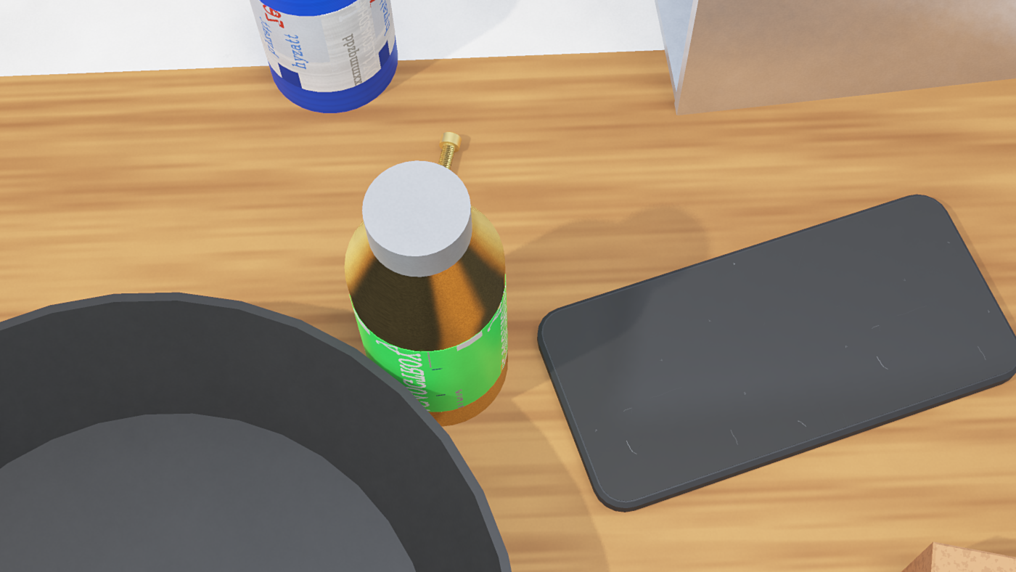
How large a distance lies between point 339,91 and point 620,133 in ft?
0.35

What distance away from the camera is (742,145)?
1.696 feet

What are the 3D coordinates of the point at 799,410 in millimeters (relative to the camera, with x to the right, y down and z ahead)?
(99, 42, 463)

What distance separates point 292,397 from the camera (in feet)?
1.49

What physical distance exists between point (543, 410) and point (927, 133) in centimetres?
18.4

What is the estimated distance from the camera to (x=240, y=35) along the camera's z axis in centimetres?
54.2

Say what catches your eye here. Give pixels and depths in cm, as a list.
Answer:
- phone (773, 350): 47.2 cm

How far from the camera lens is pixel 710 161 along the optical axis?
51.4 centimetres

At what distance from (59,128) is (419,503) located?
21.2 centimetres

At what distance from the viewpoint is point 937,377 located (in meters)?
0.47

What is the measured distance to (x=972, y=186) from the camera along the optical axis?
508mm

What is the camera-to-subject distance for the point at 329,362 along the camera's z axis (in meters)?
0.44

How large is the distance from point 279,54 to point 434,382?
14.6 centimetres

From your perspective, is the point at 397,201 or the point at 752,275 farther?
the point at 752,275

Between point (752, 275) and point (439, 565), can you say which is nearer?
point (439, 565)

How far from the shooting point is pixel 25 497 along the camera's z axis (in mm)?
457

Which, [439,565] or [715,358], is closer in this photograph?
[439,565]

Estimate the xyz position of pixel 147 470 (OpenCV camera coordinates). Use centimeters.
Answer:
(-12.2, 6.2, 46.1)
